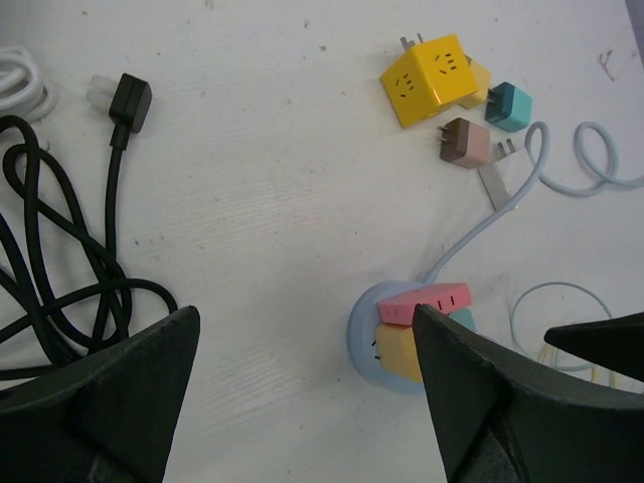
**Question:** To slide the brown adapter horizontally in the image until it touches the black plug, which way does the brown adapter move, right or left?
a. left
b. right
**Answer:** a

**Question:** Does the brown adapter fail to be farther from the lens than the black plug?
a. yes
b. no
**Answer:** b

**Question:** To have a horizontal scan of the image reach the black plug before the yellow cube adaptor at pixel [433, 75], should it begin at the left or right edge?
a. left
b. right
**Answer:** a

**Question:** Would the brown adapter need a longer hook than the black plug to pull it in to the camera?
a. yes
b. no
**Answer:** a

**Question:** Which side of the yellow cube adaptor do I nudge, left or right, so it ends up farther from the middle of the image?
a. left
b. right
**Answer:** a

**Question:** Cutting the print down the middle and keeping only the right piece, would you still have most of the brown adapter?
a. no
b. yes
**Answer:** b

